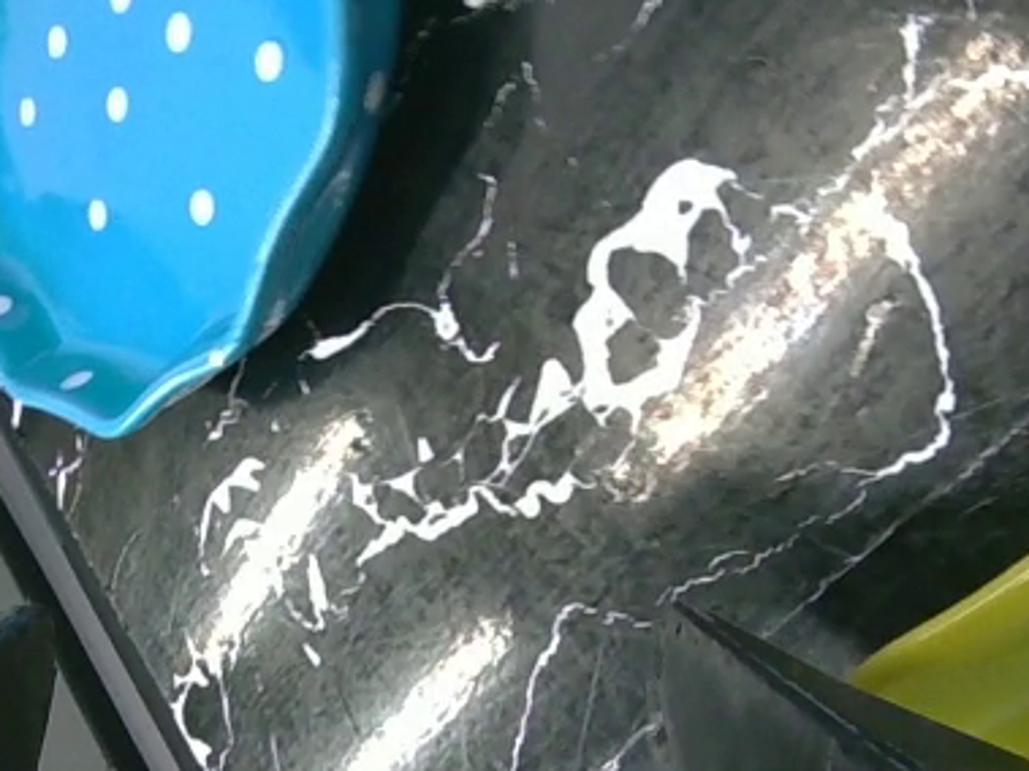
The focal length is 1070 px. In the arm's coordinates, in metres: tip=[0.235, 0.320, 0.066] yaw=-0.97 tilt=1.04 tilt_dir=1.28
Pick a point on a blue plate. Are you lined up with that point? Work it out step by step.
Blue plate: pixel (150, 17)
Spot straight below the gripper: (581, 572)
Error right in the image ≈ -0.107 m
Error up in the image ≈ 0.113 m
Image right, in the arm's axes = (cos(yaw), sin(yaw)) = (cos(-0.97), sin(-0.97)) = (0.565, -0.825)
Image up, in the arm's axes = (-sin(yaw), cos(yaw)) = (0.825, 0.565)
Move = error right × image right + error up × image up = -0.107 × (0.565, -0.825) + 0.113 × (0.825, 0.565) = (0.033, 0.152) m
New position = tip + move = (0.235, 0.320) + (0.033, 0.152) = (0.268, 0.472) m
Length of the move = √(0.033² + 0.152²) = 0.156 m
Lined up (within 0.02 m)? 0.156 ≥ 0.02, so no
